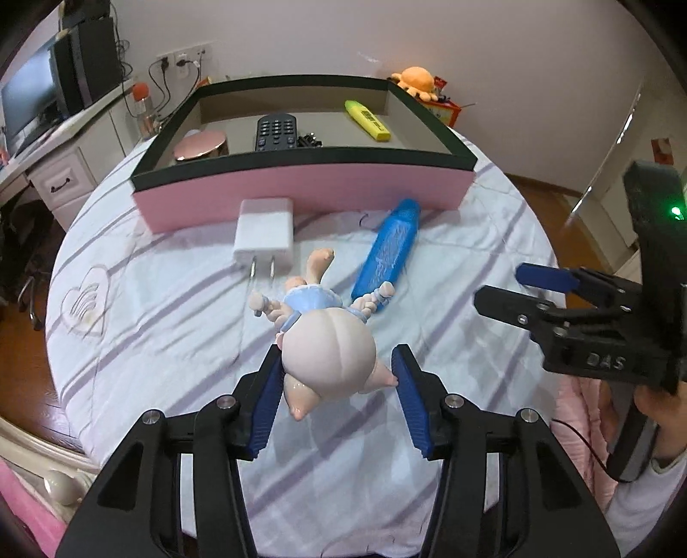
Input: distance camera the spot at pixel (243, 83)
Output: Approximately 10.6 in.
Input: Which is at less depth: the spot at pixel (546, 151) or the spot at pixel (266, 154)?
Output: The spot at pixel (266, 154).
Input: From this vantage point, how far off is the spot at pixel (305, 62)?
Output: Approximately 32.9 in.
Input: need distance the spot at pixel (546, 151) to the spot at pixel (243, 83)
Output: Approximately 88.9 in.
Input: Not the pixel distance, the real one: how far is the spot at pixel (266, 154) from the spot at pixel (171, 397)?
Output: Approximately 6.4 in.
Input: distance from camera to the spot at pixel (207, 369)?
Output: Approximately 5.2 in.
